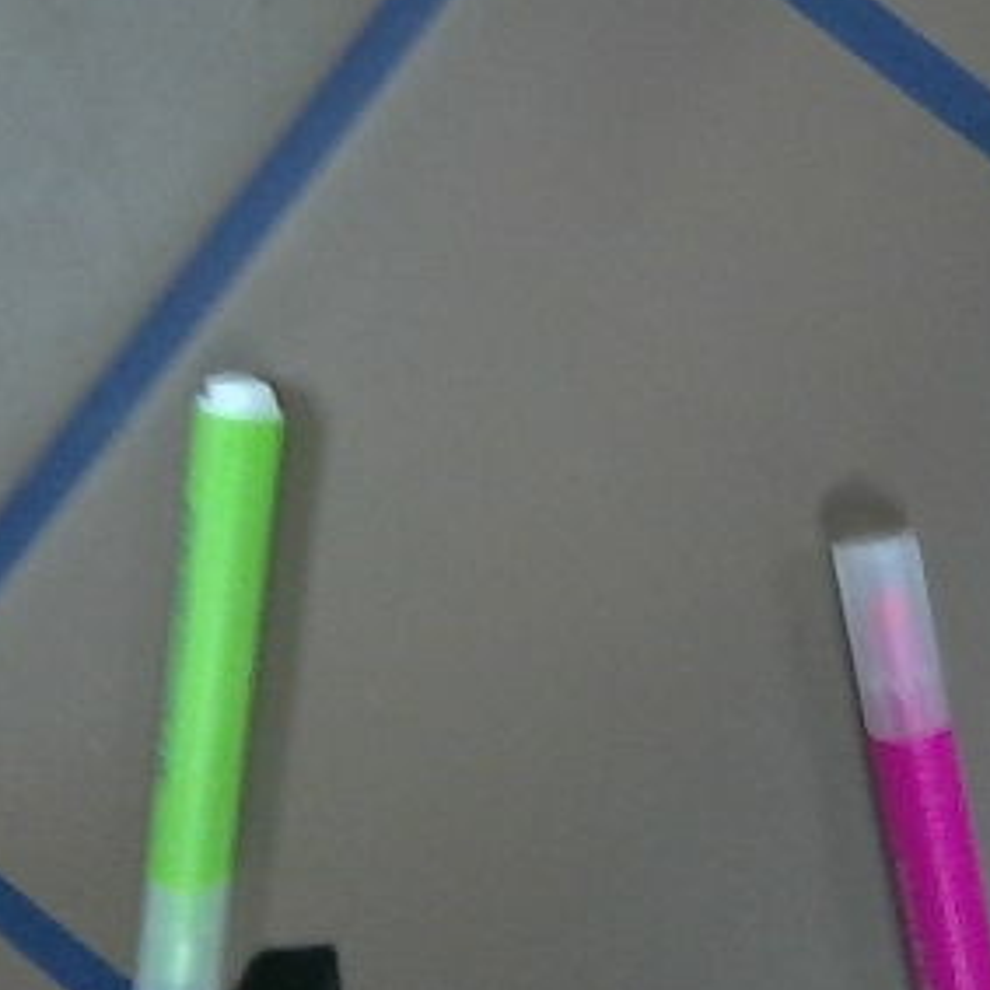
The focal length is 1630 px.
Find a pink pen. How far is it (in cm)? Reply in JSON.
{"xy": [883, 568], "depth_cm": 29.4}
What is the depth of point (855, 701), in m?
0.303
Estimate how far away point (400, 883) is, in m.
0.315
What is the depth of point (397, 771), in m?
0.313
